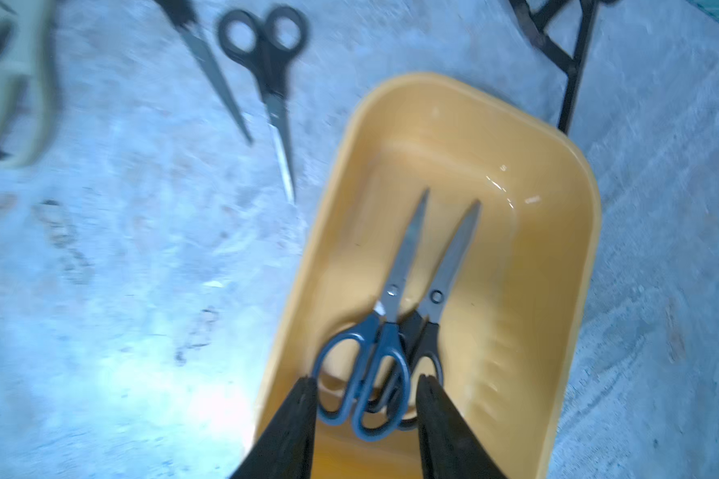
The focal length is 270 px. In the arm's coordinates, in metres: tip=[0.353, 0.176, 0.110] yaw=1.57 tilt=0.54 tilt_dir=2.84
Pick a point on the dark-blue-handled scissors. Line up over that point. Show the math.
Dark-blue-handled scissors: pixel (393, 299)
Going straight down, the gripper lands at: (336, 317)
Error right in the image: about 0.041 m
Error up in the image: about 0.013 m
Image right, in the arm's axes = (cos(yaw), sin(yaw)) = (cos(1.57), sin(1.57)) = (0.001, 1.000)
Image up, in the arm's axes = (-sin(yaw), cos(yaw)) = (-1.000, 0.001)
Move = error right * image right + error up * image up = 0.041 * (0.001, 1.000) + 0.013 * (-1.000, 0.001) = (-0.013, 0.041) m
Goal = tip + move = (0.353, 0.176) + (-0.013, 0.041) = (0.340, 0.217) m
Distance to move = sqrt((-0.013)^2 + 0.041^2) = 0.043 m
Lined up before moving (within 0.02 m)? 0.043 >= 0.02, so no
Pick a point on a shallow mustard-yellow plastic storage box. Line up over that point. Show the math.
Shallow mustard-yellow plastic storage box: pixel (555, 256)
Going straight down, the gripper lands at: (336, 317)
Error right in the image: about 0.139 m
Error up in the image: about 0.043 m
Image right, in the arm's axes = (cos(yaw), sin(yaw)) = (cos(1.57), sin(1.57)) = (0.001, 1.000)
Image up, in the arm's axes = (-sin(yaw), cos(yaw)) = (-1.000, 0.001)
Move = error right * image right + error up * image up = 0.139 * (0.001, 1.000) + 0.043 * (-1.000, 0.001) = (-0.043, 0.139) m
Goal = tip + move = (0.353, 0.176) + (-0.043, 0.139) = (0.310, 0.315) m
Distance to move = sqrt((-0.043)^2 + 0.139^2) = 0.145 m
Lined up before moving (within 0.02 m)? 0.145 >= 0.02, so no
